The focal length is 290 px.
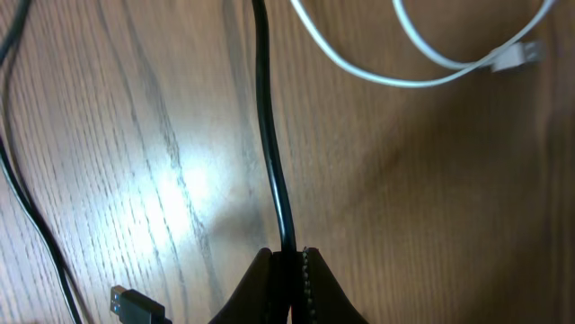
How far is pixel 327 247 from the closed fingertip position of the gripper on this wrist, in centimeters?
11.6

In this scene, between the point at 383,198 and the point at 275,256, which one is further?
the point at 383,198

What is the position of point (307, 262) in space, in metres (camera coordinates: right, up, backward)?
(0.005, -0.028, -0.083)

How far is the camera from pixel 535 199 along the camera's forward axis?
195 mm

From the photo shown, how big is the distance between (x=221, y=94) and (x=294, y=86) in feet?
0.16

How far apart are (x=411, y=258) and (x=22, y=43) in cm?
30.6

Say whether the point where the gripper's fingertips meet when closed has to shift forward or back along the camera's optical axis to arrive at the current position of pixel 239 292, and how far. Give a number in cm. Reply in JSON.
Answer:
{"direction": "back", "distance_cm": 3.0}

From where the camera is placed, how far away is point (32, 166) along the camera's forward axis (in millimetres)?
207

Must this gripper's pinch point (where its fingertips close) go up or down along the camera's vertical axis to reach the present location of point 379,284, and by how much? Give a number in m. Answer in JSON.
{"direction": "down", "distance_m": 0.053}

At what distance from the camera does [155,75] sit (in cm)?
19.6

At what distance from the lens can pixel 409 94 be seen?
19.1 cm

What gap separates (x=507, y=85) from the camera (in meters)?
0.19

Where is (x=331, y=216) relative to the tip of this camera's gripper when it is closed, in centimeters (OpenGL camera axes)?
(2.9, -0.4, -10.7)

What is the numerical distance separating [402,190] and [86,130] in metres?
0.22

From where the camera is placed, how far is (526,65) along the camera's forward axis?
186mm

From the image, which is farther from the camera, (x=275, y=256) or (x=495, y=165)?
(x=495, y=165)

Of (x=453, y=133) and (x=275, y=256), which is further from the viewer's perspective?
(x=453, y=133)

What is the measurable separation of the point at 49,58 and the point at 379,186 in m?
0.24

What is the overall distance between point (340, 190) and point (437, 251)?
0.08 metres

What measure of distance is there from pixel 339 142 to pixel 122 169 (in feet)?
0.50

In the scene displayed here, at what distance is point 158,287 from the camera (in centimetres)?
21.4

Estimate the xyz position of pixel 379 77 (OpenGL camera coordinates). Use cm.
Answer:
(5.8, 5.5, -19.0)

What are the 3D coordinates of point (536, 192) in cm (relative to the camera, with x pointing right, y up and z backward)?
(16.7, -2.0, -19.5)

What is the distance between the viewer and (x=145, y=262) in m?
0.21

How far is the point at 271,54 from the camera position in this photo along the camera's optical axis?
0.19 m
